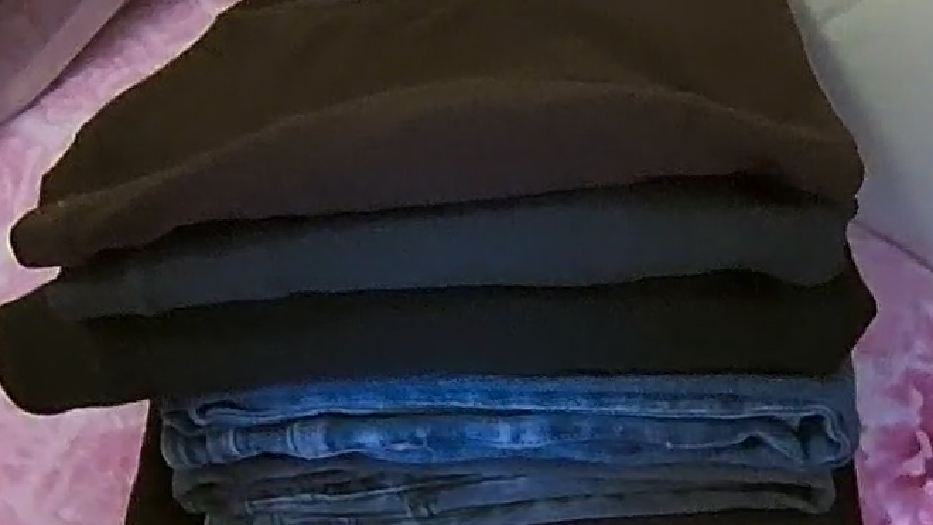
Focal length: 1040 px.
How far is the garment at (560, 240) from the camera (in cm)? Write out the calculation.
True size ≈ 32.3 cm
Endpoints: (89, 262), (845, 227)
Size in the image = √((845 - 89)² + (262 - 227)²) = 757 px
Distance from the camera = focal length · true size / size in the image = 1040 · 32.3 / 757 = 44.4 cm
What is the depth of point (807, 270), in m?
0.43
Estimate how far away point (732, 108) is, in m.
0.40
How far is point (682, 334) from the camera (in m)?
0.44
